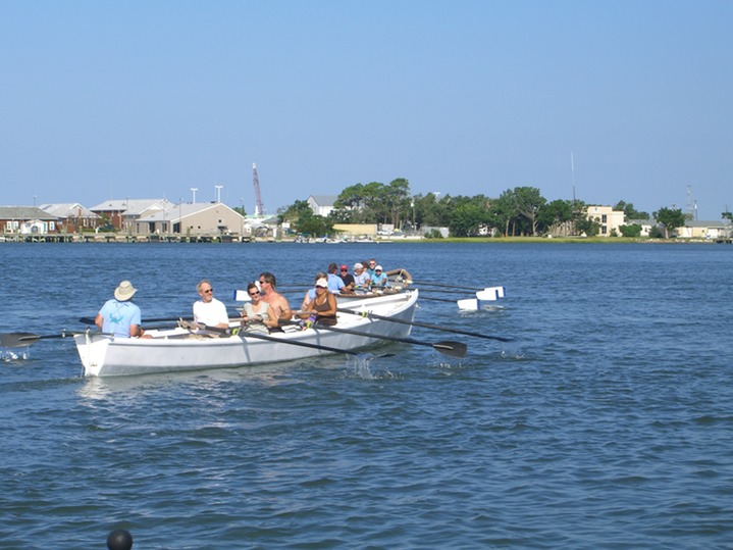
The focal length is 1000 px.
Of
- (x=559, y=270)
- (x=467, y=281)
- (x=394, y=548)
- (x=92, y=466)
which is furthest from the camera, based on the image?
(x=559, y=270)

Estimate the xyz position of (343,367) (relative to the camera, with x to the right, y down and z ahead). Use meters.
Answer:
(-0.51, 2.03, 21.92)

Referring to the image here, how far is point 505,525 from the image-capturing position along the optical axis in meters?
11.4

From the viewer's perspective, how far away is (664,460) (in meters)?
13.9

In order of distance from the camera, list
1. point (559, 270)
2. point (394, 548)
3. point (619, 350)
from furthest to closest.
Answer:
point (559, 270)
point (619, 350)
point (394, 548)

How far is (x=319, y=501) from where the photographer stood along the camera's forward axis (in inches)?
476

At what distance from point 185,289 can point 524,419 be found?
34976mm

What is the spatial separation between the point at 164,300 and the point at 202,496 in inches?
1193

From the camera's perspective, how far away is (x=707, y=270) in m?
78.7

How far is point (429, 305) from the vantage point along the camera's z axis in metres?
40.3

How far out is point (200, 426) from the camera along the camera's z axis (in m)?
15.8

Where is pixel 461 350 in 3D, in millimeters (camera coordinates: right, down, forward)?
(2011, 1600, 21233)

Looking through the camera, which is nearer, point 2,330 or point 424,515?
point 424,515

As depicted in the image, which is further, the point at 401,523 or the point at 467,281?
the point at 467,281

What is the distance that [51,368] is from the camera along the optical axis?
21.3 m

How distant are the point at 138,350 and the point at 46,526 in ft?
25.7

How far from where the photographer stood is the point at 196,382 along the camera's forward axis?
64.3ft

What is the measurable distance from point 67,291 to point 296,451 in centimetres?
3400

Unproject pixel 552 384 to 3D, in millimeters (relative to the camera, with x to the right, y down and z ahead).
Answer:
(3735, 2196, 20154)

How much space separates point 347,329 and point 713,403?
27.2ft

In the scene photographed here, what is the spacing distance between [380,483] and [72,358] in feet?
40.7

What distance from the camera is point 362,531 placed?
36.6 ft

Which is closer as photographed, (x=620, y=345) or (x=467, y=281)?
(x=620, y=345)
